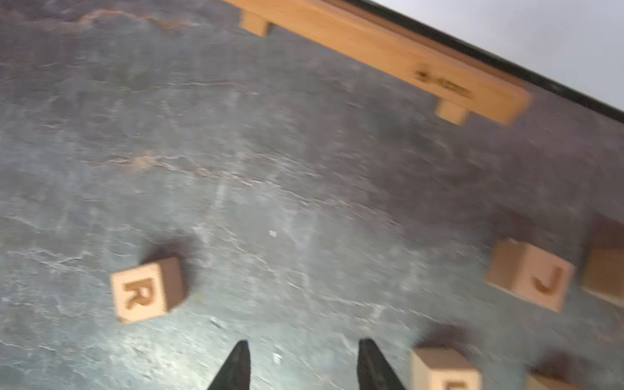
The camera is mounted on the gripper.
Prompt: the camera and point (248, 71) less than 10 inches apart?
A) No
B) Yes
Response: B

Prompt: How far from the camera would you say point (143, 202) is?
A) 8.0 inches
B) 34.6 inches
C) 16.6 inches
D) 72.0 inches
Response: A

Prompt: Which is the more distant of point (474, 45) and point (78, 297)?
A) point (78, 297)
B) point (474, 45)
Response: A

